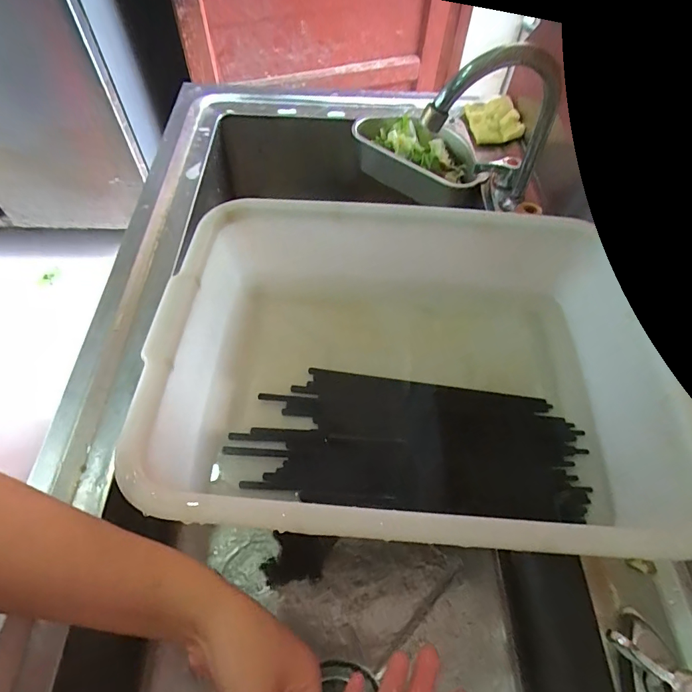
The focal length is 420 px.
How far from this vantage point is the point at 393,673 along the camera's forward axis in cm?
27.7

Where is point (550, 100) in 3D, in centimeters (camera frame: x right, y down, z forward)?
(21.0, -25.1, 43.0)

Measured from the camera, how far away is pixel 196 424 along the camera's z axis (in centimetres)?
36.8

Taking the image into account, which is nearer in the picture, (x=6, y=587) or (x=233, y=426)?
(x=6, y=587)

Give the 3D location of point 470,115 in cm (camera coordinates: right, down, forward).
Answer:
(19.6, -36.2, 66.1)

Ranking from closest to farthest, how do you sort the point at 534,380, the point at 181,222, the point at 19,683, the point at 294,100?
the point at 19,683
the point at 534,380
the point at 181,222
the point at 294,100

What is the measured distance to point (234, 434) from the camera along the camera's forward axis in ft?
1.264

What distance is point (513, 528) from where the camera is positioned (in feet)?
0.868

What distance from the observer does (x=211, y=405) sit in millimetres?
386

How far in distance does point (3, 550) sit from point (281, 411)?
0.215 m

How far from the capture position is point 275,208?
1.370 ft

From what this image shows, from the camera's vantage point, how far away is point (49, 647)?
30.9 cm

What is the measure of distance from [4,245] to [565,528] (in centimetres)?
196.0

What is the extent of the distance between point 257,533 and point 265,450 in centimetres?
19.5

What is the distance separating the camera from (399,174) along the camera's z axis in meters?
0.771

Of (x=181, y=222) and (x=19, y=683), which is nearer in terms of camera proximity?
(x=19, y=683)

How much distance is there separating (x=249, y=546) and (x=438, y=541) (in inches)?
12.42

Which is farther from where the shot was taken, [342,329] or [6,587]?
[342,329]

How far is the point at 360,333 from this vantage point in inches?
17.23

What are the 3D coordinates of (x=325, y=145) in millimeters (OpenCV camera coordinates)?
(-38, -361, 758)

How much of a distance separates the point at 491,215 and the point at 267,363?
268 millimetres

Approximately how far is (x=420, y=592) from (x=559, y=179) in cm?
55.3

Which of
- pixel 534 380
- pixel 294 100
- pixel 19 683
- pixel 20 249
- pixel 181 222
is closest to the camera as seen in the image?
pixel 19 683
